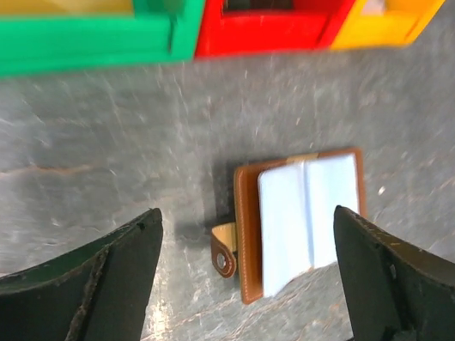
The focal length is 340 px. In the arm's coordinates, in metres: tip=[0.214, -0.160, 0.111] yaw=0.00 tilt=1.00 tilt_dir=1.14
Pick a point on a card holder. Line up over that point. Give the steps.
Card holder: at (235, 246)
Going straight down, the gripper lands at: (169, 203)
Offset right in the image ≈ 0.039 m
Offset up in the image ≈ -0.030 m
Image right, in the arm's axes = (cos(yaw), sin(yaw)) = (cos(0.00), sin(0.00)) = (1.000, 0.000)
Image up, in the arm's axes = (-sin(yaw), cos(yaw)) = (0.000, 1.000)
Move = offset right * image right + offset up * image up = 0.039 * (1.000, 0.000) + (-0.030) * (0.000, 1.000) = (0.039, -0.030) m
Target = tip + move = (0.214, -0.160) + (0.039, -0.030) = (0.253, -0.190) m
Length of the move = sqrt(0.039^2 + (-0.030)^2) = 0.049 m
Lined up already (within 0.02 m)? 0.049 >= 0.02, so no
